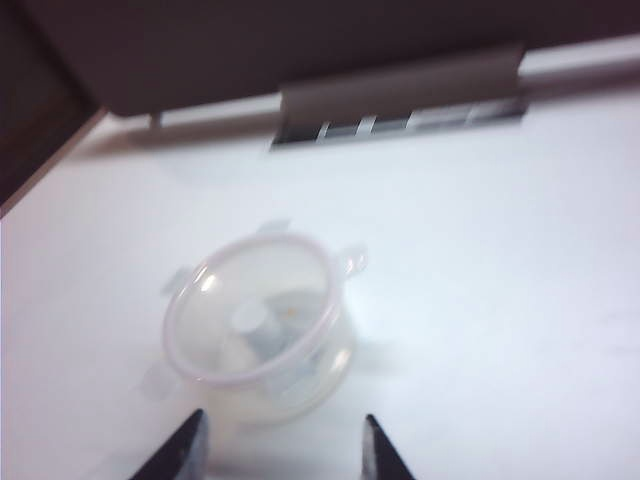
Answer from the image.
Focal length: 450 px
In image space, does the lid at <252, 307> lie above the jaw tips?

Yes.

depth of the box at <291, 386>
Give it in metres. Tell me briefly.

That's 0.402 m.

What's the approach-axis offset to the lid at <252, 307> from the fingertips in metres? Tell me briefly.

0.241 m or so.

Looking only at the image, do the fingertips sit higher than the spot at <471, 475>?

Yes.

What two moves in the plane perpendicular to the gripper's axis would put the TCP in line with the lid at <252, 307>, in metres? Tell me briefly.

It's 0.060 m left and 0.175 m down.

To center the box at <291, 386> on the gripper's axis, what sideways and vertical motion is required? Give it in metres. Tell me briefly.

The gripper should go 0.026 m left and 0.239 m down.

